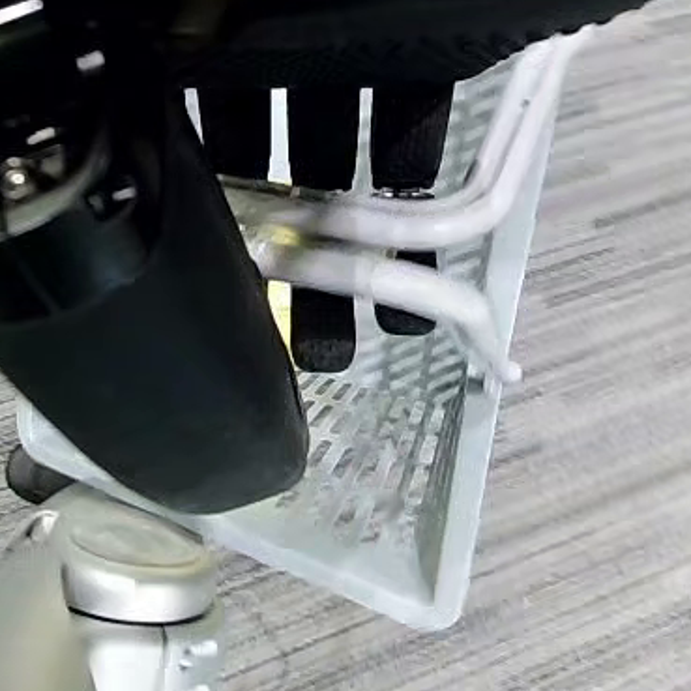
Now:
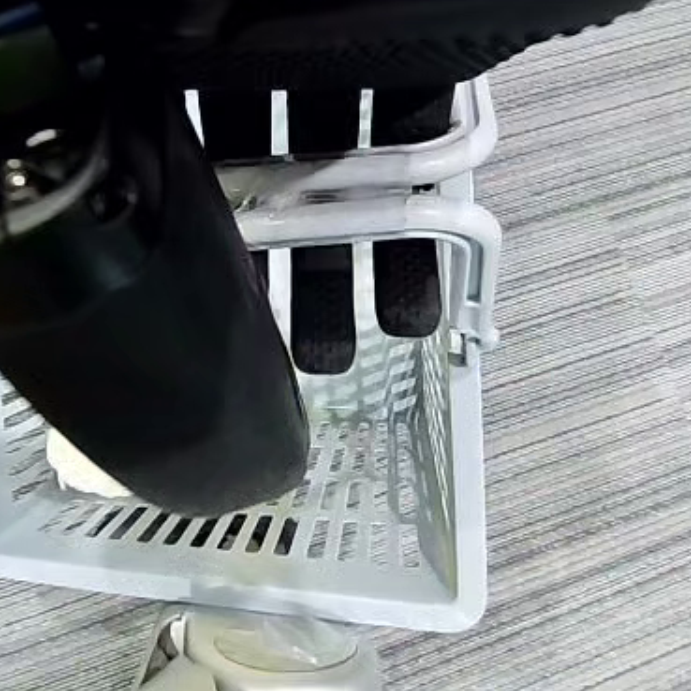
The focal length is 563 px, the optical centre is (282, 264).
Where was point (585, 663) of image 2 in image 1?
[287, 628]
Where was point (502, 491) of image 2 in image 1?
hidden
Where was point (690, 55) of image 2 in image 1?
hidden
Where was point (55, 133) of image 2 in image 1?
on the gripper
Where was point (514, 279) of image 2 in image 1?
hidden
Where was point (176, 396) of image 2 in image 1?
on the gripper
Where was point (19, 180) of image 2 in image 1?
on the gripper
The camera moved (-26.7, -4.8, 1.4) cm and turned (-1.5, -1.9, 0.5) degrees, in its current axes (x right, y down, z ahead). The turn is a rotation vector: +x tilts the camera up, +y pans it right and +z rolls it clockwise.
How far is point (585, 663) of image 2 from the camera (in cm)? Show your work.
Match in image 1: (287, 628)
Lens distortion: small
Without the rotation = (287, 628) rotated by (1.5, 1.9, -0.5) degrees = (309, 608)
Shift in x = 309 - 585 = -276 px
Pixels from centre = 309 - 282 = 27 px
Depth = (focal length * move right - pixels from centre * move ahead) / shift = (563 * (-26.7) - 27 * 1.4) / (-276) = (-15032.1 - 37.8) / (-276) = -15069.9 / (-276) = 54.6 cm
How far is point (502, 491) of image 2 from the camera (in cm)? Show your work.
Match in image 1: hidden, so can't triangulate
Depth by eye: about 56.6 cm
